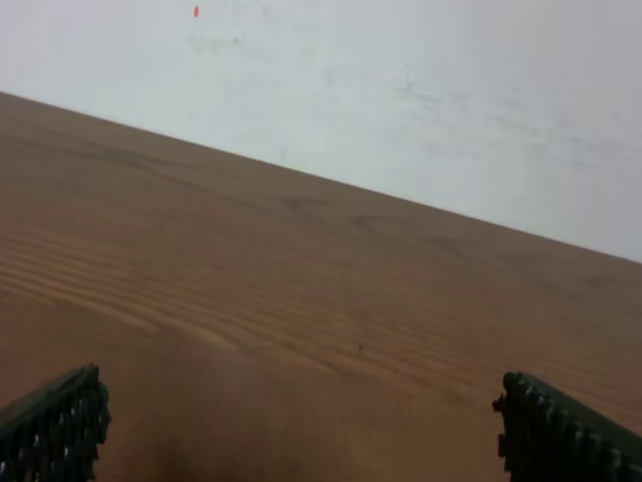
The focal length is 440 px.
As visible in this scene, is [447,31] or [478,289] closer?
[478,289]

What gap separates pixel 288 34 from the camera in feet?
1.728

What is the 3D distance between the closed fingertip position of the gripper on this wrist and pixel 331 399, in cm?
21.9

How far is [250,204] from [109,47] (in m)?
0.281

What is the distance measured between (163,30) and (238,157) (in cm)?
18.0

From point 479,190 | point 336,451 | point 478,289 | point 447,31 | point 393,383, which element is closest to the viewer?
point 336,451

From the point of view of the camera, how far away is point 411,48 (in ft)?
1.739

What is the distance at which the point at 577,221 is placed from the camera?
637mm

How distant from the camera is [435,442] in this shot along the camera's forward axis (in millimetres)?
293

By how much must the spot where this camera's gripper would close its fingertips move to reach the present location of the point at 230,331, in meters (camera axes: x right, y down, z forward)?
(-0.066, 0.035, 0.234)

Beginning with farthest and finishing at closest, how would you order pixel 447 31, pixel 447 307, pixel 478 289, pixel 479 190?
pixel 479 190 > pixel 447 31 > pixel 478 289 > pixel 447 307

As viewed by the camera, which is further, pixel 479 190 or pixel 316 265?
pixel 479 190

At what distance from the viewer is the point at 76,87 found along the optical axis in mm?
570

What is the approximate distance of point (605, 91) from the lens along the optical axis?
1.789 feet

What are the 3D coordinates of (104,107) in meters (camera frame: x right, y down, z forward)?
(-0.294, -0.181, 0.581)

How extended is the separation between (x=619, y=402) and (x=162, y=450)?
376mm

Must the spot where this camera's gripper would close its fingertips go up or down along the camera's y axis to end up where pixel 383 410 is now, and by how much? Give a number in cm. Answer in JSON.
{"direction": "down", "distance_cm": 8.5}

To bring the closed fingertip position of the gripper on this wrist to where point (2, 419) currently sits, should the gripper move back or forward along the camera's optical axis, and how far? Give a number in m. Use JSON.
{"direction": "back", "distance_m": 0.026}

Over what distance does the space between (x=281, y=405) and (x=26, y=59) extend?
0.567 m

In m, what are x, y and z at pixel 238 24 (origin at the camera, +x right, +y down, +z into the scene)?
(-0.100, -0.262, 0.524)

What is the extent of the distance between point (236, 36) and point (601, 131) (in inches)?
19.05

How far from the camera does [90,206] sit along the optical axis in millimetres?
414

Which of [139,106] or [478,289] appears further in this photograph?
[139,106]

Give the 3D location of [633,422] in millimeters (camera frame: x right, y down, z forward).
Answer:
(259, 151, 362)

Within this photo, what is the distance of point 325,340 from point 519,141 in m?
0.409

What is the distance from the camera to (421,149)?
591 mm

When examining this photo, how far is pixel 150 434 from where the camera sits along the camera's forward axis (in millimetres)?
245
